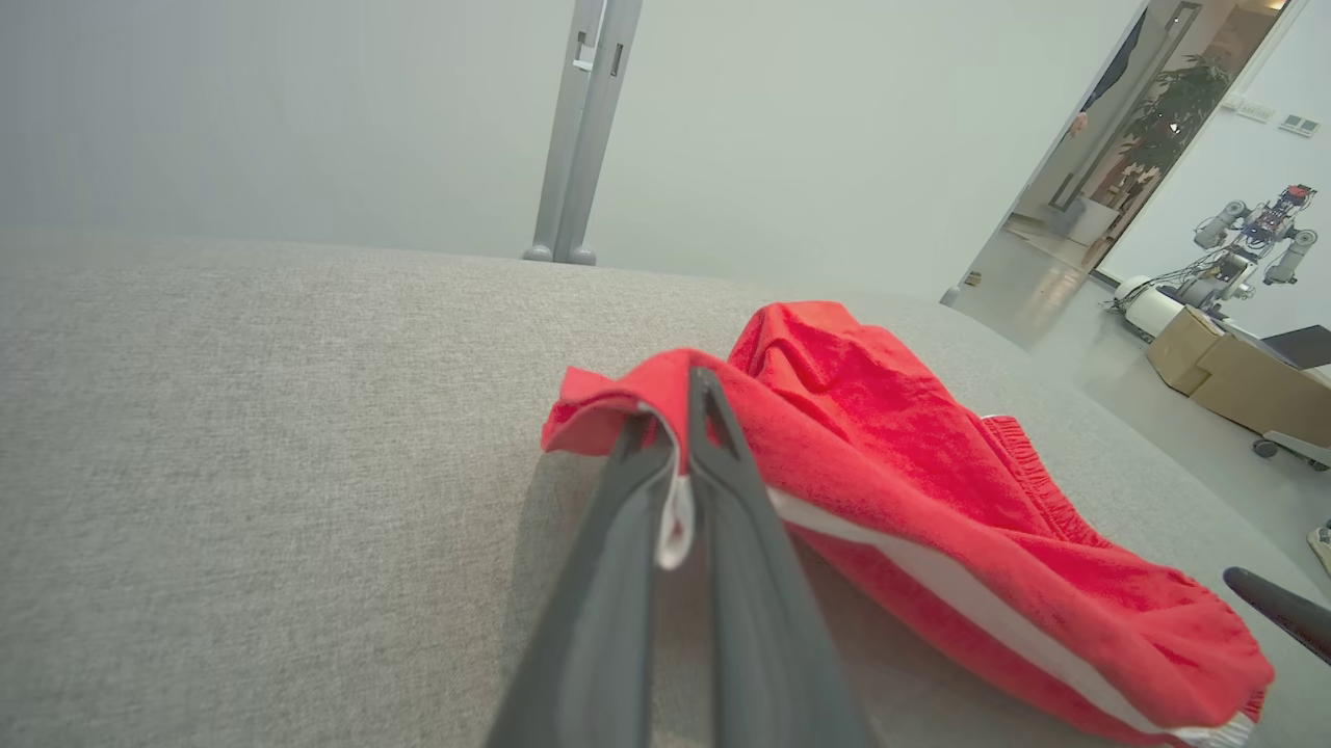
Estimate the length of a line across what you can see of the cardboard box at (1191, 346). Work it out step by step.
True size ≈ 27.0 cm
Edges: (1163, 379), (1213, 322)
Size in pixels = √((1213 - 1163)² + (379 - 322)²) = 76 px
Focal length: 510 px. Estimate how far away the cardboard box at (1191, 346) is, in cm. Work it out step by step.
Distance = focal length × true size / size in pixels = 510 × 27.0 / 76 = 181.2 cm
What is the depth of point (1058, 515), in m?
0.278
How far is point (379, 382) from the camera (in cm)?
22.2
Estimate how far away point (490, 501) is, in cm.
19.1
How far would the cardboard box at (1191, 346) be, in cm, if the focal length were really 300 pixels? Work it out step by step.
Distance = focal length × true size / size in pixels = 300 × 27.0 / 76 = 106.6 cm
